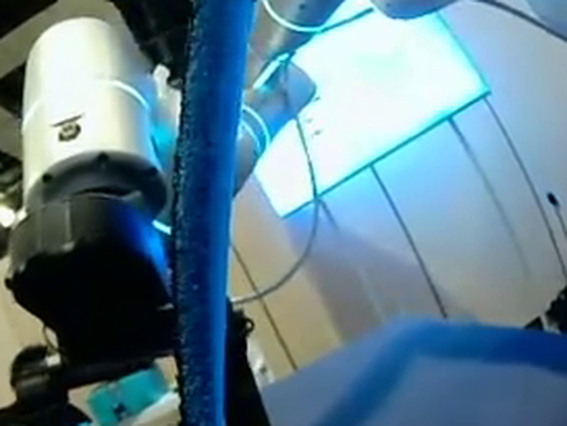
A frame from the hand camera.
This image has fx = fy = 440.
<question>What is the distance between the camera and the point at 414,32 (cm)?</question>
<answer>148.5 centimetres</answer>
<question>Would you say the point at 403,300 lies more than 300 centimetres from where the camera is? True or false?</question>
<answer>false</answer>
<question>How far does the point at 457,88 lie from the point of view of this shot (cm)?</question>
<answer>148.8 centimetres</answer>
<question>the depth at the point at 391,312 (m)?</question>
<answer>2.097 metres</answer>
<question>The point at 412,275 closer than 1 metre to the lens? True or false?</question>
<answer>false</answer>
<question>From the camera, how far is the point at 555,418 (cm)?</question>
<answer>29.9 centimetres</answer>
